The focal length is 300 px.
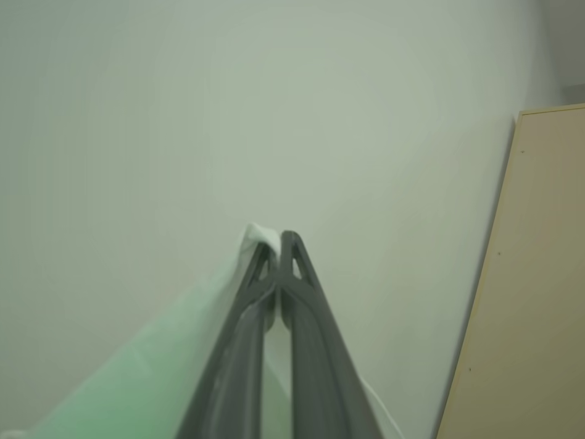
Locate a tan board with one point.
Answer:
[576, 276]

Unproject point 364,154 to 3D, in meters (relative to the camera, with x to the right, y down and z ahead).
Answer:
(0.159, -0.145, 0.681)

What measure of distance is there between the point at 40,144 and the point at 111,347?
1.087ft

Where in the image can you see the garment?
(258, 234)

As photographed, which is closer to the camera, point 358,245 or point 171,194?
point 171,194

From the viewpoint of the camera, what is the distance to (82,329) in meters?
0.437

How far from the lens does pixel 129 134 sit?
0.468 meters

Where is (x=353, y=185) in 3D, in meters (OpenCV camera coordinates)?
(0.147, -0.082, 0.742)

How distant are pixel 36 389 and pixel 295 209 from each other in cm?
55.3

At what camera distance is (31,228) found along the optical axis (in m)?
0.395

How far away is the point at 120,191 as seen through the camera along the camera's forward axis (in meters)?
0.465

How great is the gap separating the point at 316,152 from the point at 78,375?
575mm

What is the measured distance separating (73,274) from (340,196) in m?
0.573

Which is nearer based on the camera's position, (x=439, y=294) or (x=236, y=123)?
(x=236, y=123)

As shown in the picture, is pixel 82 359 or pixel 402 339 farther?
pixel 402 339

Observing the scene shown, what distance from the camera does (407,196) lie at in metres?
0.833

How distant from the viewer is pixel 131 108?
0.467 meters

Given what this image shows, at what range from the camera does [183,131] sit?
0.518 m

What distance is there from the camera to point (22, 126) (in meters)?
0.382
